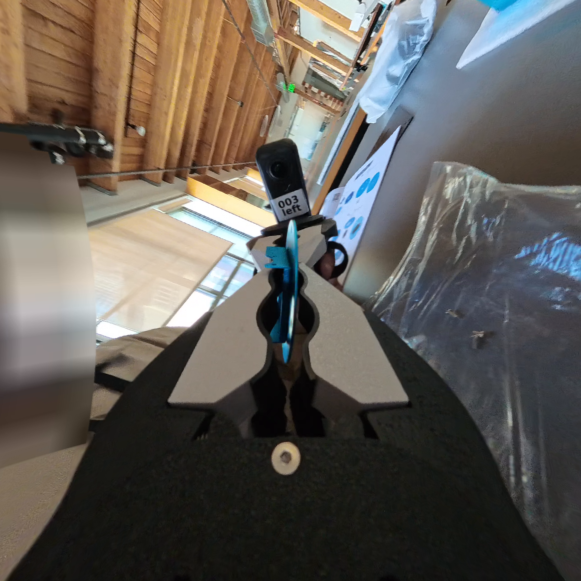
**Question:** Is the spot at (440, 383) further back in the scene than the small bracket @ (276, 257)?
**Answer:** No

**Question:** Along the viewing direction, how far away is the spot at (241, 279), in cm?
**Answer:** 368.5 centimeters

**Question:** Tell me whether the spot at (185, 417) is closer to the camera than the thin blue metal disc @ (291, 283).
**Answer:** Yes

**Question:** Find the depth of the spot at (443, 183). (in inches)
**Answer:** 7.3 inches

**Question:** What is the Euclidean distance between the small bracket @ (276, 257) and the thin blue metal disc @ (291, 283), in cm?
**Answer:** 1.6 centimeters

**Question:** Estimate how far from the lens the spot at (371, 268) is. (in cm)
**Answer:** 28.7 centimeters

